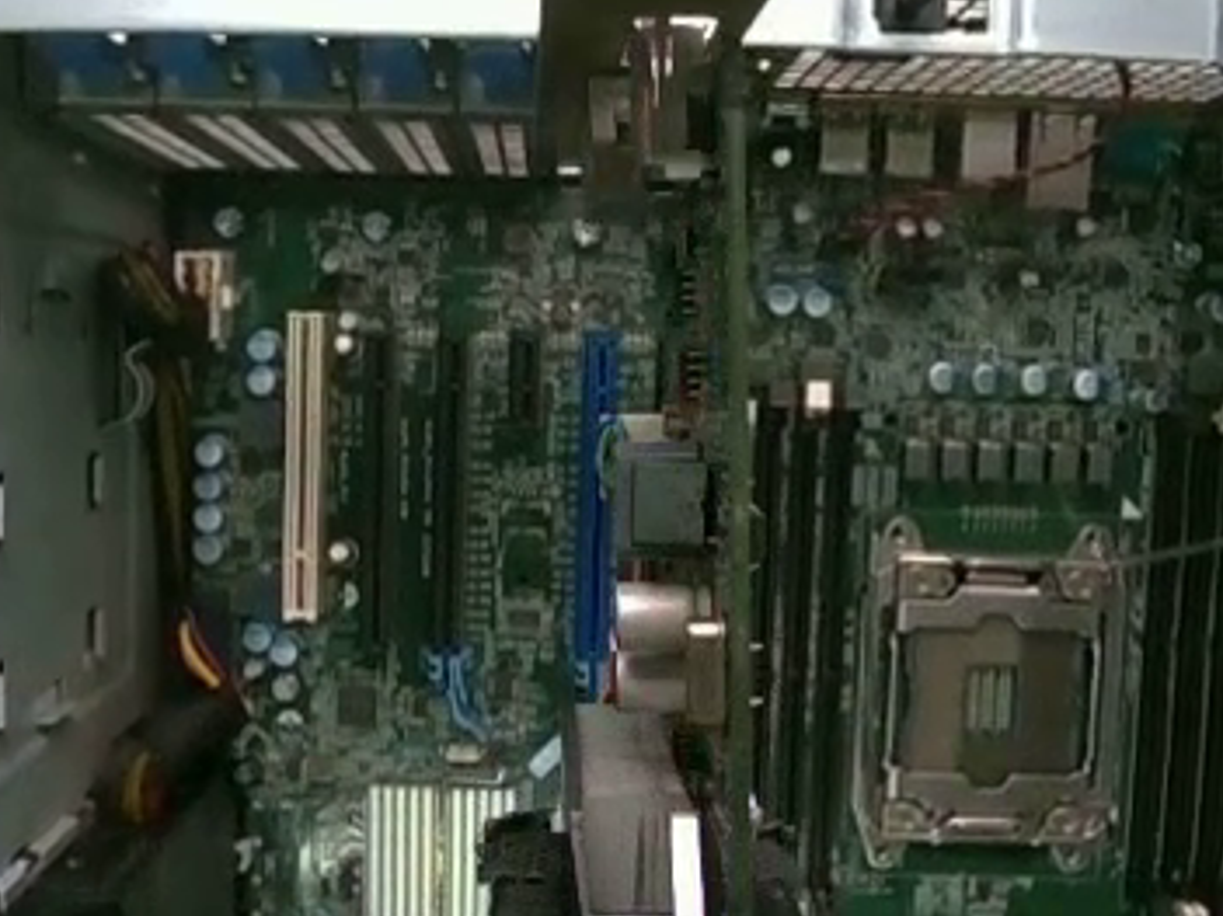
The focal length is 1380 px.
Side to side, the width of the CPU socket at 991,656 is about 3.0 inches.
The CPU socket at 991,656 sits 15.4 inches from the camera.
